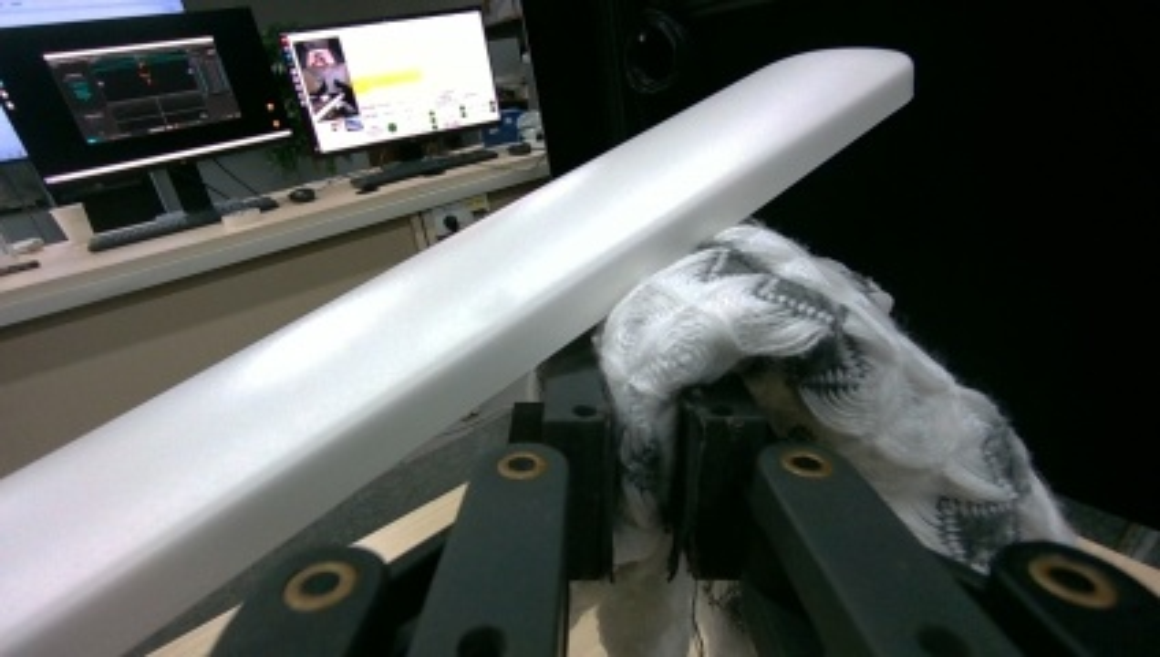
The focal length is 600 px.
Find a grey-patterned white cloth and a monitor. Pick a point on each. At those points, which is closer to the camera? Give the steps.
Grey-patterned white cloth: pixel (756, 307), depth ≈ 8.2 cm
Monitor: pixel (392, 78), depth ≈ 181.2 cm
Depths: 8.2 < 181.2
Answer: grey-patterned white cloth
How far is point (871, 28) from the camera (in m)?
1.014
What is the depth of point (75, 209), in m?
1.580
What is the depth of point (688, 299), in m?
0.086
